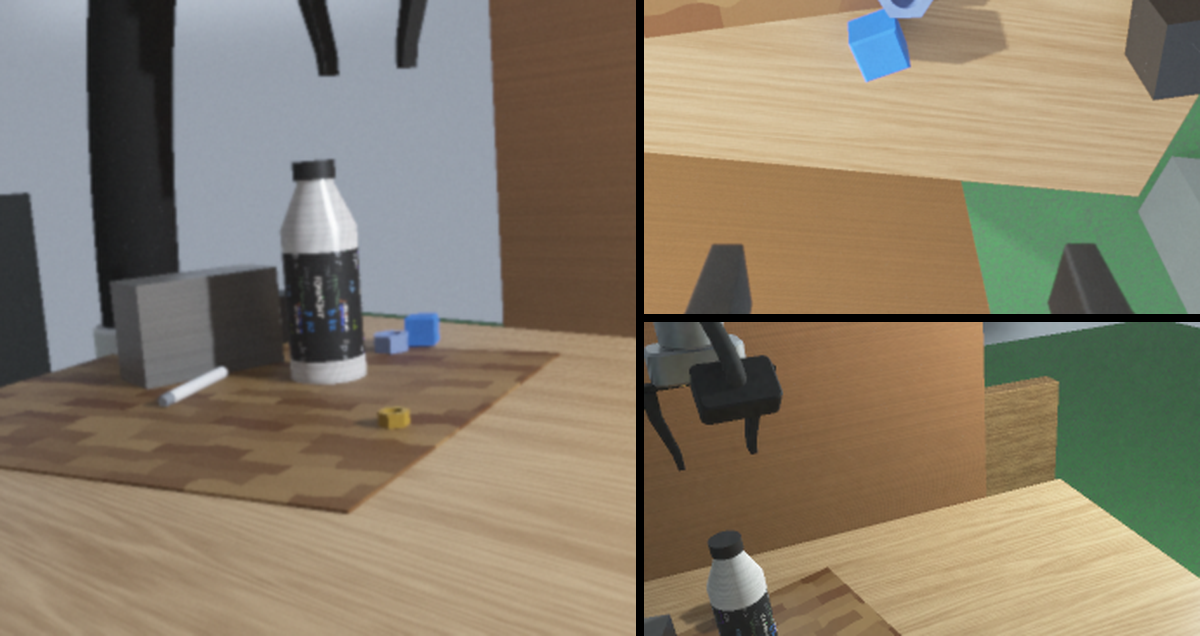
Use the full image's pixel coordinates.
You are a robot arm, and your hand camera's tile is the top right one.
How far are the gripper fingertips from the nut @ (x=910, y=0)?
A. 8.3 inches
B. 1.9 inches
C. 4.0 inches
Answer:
A. 8.3 inches
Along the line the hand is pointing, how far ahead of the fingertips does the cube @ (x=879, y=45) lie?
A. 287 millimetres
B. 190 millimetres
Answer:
B. 190 millimetres
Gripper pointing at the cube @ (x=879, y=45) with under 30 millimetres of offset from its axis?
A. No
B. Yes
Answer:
A. No
